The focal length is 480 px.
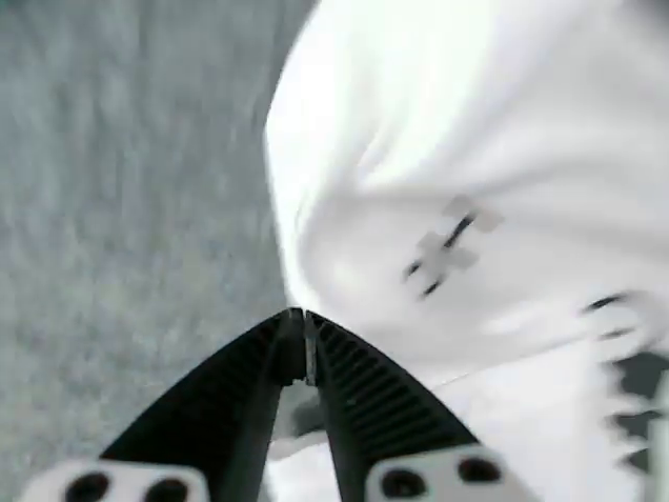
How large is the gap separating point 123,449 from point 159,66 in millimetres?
104

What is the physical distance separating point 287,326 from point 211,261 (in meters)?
0.05

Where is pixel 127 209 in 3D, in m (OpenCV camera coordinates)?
(-0.067, -0.013, 0.153)

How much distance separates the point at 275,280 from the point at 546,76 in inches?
4.09

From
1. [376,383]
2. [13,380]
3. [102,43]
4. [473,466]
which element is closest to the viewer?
[473,466]

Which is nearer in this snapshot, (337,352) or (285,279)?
(337,352)

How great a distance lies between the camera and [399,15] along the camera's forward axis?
5.11 inches

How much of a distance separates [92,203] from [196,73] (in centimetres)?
5.4

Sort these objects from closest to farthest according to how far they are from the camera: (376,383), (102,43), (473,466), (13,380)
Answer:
(473,466)
(376,383)
(102,43)
(13,380)

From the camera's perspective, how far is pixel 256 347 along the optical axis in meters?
0.11

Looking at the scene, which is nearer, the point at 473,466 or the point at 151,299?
the point at 473,466

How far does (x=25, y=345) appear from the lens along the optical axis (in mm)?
171

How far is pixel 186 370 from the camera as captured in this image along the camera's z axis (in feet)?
0.58

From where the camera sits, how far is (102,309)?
0.17 m

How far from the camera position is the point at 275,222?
0.16m

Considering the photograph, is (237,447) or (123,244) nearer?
(237,447)

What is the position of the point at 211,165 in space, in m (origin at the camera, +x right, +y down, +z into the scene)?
(-0.038, -0.027, 0.149)

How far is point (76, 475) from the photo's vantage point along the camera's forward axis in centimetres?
7.2

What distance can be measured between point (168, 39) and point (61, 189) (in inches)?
2.32

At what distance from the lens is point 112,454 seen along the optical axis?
0.08 meters

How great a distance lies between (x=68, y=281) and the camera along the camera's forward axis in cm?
16.2

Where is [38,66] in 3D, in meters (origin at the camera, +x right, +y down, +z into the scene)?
(-0.086, -0.053, 0.136)

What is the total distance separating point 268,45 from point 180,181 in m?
0.05
